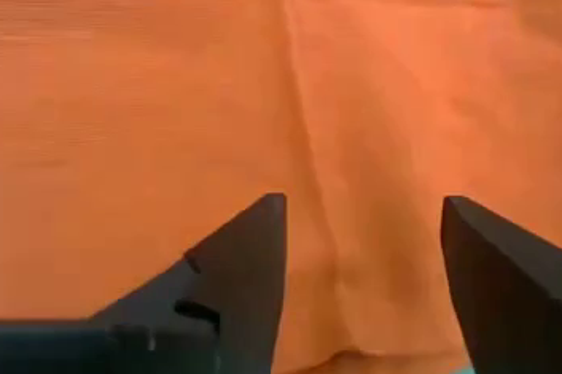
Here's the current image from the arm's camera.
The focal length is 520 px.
(1) How much more forward travel do the fingers need to be level with the towel at (118, 48)?
A. 3.6 cm
B. 7.9 cm
C. 2.4 cm
D. 5.3 cm
Solution: D
(2) so is the towel at (118, 48) left of the tool tip or what
A. No
B. Yes
Solution: B
(3) What's the vertical misalignment between the gripper heading and the towel at (118, 48), seen in the wrist cam?
A. 2.5 cm up
B. 2.5 cm down
Solution: A
